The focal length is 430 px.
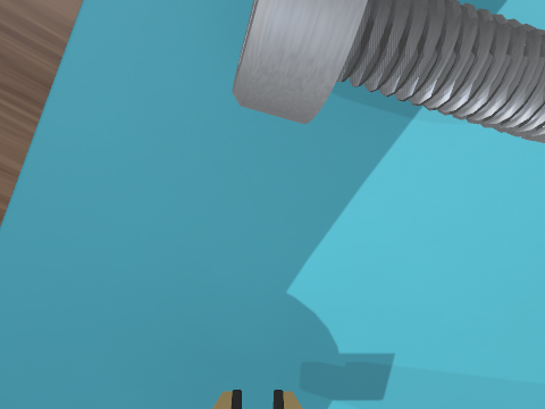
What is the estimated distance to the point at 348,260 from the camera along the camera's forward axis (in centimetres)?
10.7

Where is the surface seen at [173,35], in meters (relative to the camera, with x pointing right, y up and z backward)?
(-0.018, 0.031, -0.078)

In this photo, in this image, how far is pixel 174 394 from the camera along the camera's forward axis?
13.3 centimetres

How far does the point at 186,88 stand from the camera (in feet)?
0.273

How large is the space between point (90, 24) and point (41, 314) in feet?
0.255

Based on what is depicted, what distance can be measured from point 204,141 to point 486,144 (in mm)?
59

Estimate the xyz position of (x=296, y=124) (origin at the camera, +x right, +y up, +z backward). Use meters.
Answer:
(0.005, 0.016, -0.088)

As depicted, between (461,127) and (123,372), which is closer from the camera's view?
(461,127)

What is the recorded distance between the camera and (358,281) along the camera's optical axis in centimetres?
11.0

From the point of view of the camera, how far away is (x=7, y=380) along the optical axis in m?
0.128

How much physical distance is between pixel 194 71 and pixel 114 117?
19 millimetres

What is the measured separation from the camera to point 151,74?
82mm

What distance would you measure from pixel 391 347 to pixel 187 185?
0.075 metres

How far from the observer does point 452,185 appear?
0.316ft

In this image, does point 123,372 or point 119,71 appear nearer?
point 119,71

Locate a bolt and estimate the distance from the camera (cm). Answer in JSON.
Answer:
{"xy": [419, 61], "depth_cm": 6.1}

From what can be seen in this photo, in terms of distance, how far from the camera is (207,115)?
0.086 m
